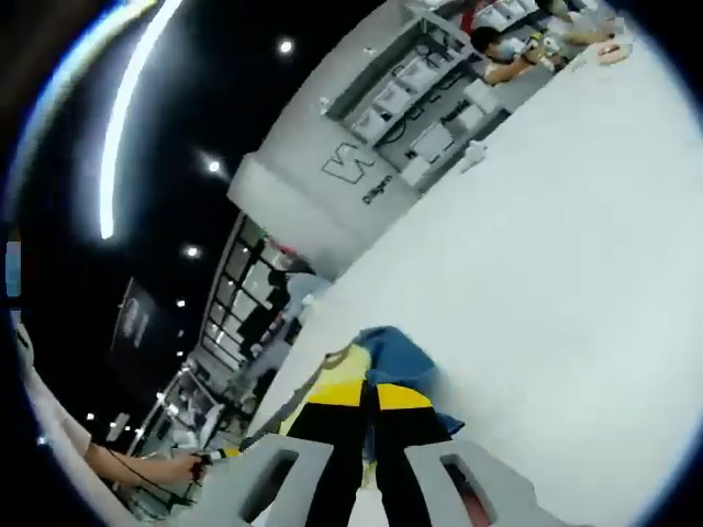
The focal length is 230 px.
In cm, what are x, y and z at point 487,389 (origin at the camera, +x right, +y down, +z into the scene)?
(11.0, 10.2, 16.8)

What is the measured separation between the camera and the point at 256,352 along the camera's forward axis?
262.8 centimetres

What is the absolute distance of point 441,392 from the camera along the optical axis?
0.211m

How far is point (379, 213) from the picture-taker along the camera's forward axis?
271.3 cm

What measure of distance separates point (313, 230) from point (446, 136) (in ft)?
5.990

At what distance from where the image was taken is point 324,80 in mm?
2019

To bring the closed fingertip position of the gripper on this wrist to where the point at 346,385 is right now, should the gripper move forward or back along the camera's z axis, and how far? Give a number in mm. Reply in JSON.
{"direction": "back", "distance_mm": 27}

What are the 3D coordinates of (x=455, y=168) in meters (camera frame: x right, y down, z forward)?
(0.389, -0.452, 0.865)

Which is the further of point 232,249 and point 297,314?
point 232,249

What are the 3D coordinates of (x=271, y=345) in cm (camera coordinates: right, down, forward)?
(-102.4, 78.7, 236.4)

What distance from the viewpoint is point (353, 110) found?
213.5 centimetres

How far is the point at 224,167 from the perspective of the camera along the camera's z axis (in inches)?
100.21

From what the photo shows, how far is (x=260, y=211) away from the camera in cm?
274.2

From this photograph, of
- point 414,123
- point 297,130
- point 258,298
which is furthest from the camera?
point 258,298

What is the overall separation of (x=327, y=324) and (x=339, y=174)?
7.343 feet

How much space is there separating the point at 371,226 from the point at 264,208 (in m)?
1.407

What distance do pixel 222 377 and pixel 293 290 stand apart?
16.777 ft

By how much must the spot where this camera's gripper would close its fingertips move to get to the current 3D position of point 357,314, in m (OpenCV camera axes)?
(-0.029, 0.052, 0.493)

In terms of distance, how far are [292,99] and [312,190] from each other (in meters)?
1.275

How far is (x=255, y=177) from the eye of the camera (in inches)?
99.64

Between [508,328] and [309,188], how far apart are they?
2880 millimetres

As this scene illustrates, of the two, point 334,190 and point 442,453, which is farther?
point 334,190

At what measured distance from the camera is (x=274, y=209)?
269.7 cm

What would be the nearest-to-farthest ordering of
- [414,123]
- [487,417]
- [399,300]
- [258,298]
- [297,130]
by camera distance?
[487,417] < [399,300] < [414,123] < [297,130] < [258,298]

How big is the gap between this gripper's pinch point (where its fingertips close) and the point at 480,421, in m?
0.111

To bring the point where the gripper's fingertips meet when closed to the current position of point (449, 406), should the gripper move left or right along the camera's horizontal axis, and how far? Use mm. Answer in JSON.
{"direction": "right", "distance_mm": 71}

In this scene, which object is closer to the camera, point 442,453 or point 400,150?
point 442,453
